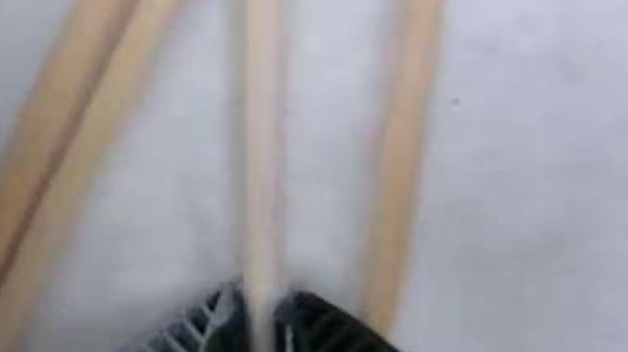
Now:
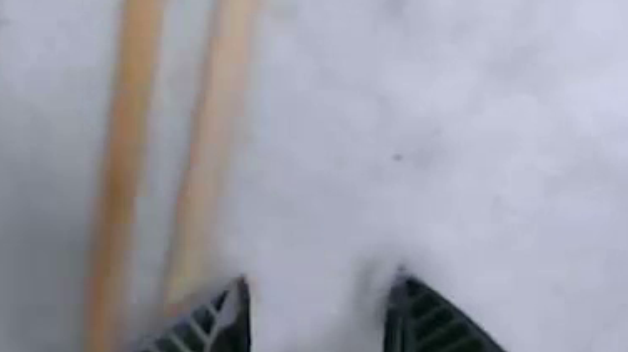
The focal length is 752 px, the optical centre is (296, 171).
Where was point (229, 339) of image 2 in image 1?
on the gripper
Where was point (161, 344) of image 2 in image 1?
on the gripper
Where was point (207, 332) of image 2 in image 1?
on the gripper
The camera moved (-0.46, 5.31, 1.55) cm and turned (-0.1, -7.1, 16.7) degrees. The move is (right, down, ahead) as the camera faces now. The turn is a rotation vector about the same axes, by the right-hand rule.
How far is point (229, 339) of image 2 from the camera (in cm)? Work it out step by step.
In image 1: it moves with the camera, so can't triangulate
Depth ~ 11.5 cm
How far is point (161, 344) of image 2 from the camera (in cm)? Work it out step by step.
In image 1: it moves with the camera, so can't triangulate
Depth ~ 11.0 cm
